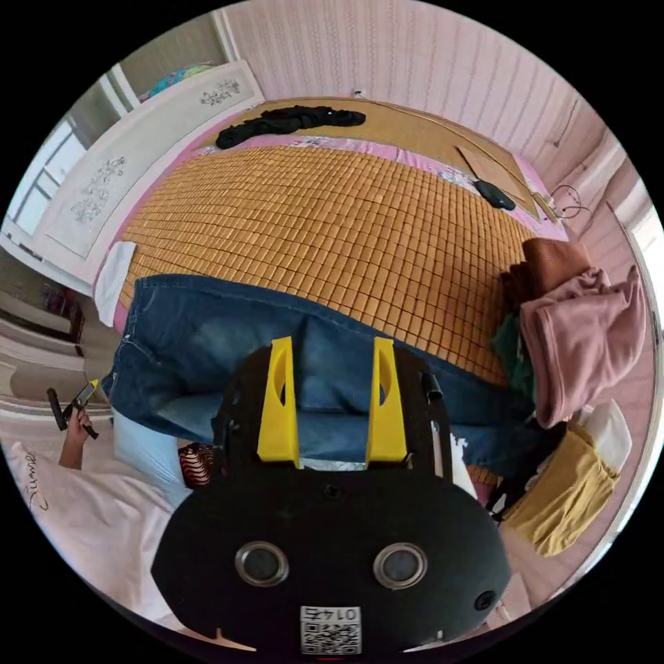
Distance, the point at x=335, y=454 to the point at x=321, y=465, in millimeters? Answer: Approx. 26 mm
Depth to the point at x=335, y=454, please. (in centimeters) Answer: Approx. 22.0 cm
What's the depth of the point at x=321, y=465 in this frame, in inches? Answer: Approx. 8.7 in
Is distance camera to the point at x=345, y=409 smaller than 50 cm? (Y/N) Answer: Y
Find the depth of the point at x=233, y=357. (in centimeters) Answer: Approx. 27.1 cm
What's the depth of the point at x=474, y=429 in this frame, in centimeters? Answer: Approx. 22.2 cm
